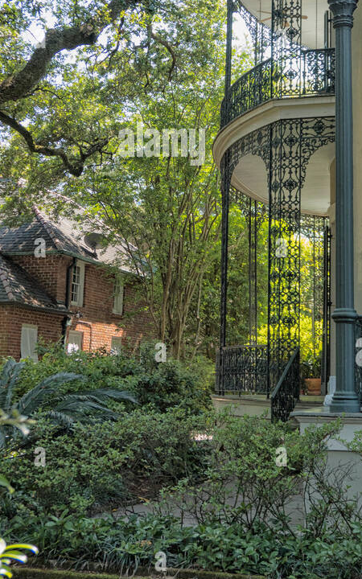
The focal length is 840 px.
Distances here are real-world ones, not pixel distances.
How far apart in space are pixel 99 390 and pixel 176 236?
12.5 m

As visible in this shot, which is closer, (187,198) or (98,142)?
(98,142)

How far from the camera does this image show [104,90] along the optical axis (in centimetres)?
1655

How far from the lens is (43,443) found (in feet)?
21.9

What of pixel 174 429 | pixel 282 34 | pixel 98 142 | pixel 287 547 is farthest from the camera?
pixel 98 142

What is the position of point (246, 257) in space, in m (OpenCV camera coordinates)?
(1.87, -0.92, 24.22)

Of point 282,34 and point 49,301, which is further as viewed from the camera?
point 49,301

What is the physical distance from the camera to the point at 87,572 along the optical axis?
232 inches

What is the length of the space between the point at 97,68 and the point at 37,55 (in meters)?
3.60

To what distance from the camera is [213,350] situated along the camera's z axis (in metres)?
26.3

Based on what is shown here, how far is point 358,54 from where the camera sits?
8.65 meters

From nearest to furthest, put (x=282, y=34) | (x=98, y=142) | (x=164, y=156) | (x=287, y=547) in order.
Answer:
(x=287, y=547) < (x=282, y=34) < (x=98, y=142) < (x=164, y=156)

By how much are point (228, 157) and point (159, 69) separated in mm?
4249

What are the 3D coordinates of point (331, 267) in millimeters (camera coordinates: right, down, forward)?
(2367, -361, 13434)

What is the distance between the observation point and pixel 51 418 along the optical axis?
8.24 m

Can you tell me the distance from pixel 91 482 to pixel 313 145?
591 cm

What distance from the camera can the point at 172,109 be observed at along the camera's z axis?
812 inches

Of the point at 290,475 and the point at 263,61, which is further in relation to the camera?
the point at 263,61

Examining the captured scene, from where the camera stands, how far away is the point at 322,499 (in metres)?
6.11

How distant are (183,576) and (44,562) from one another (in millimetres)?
1009

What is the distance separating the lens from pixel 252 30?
1417 centimetres

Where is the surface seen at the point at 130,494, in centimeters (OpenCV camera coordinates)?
(-41, 166, 715)

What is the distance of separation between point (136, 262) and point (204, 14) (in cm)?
720
